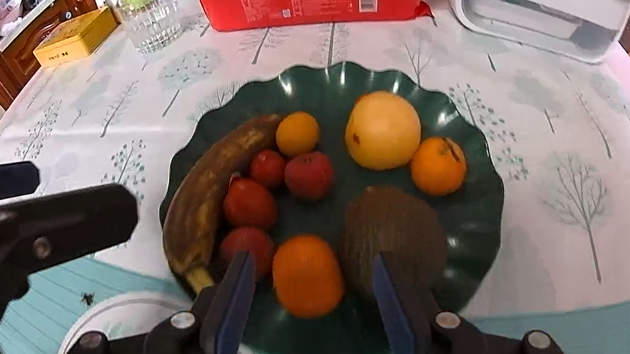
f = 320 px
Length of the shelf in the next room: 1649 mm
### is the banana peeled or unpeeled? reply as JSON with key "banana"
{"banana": "unpeeled"}

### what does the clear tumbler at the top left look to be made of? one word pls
Glass

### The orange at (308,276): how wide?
3.7 cm

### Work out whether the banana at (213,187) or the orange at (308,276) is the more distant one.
the banana

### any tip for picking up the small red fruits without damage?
Grip gently, don't squeeze

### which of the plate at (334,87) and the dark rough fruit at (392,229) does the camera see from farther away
the plate

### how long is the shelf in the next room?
1649 mm

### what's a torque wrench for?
Tightening fasteners to a set torque

